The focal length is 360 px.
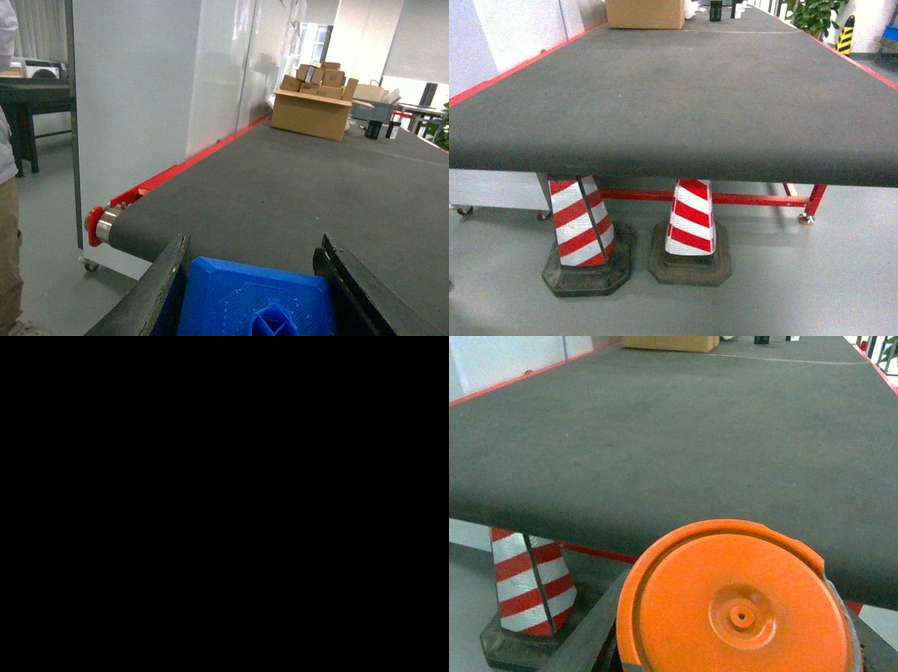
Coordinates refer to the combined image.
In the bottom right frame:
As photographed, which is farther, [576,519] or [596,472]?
[596,472]

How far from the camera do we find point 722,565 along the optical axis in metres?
0.07

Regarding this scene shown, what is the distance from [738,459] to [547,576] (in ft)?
2.39

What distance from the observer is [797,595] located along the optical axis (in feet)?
0.25

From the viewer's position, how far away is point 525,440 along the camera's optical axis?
806 mm

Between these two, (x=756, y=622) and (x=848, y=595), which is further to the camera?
(x=848, y=595)

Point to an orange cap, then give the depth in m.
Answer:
(735, 635), 0.065 m

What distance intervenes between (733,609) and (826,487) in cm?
62.1

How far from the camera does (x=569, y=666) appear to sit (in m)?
0.06

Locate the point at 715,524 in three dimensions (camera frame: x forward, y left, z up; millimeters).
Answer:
(75, -9, -4)

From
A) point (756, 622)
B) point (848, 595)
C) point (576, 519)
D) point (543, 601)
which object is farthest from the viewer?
point (543, 601)

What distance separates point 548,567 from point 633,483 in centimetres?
61.5

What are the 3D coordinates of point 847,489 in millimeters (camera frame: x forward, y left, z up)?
(627, -303, 26)

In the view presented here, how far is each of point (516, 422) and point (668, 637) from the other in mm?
963

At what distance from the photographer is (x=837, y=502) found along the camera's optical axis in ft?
1.93

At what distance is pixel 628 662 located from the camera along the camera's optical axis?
0.07 metres

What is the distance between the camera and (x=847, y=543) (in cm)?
50.4

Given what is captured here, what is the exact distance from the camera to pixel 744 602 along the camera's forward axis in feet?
0.22
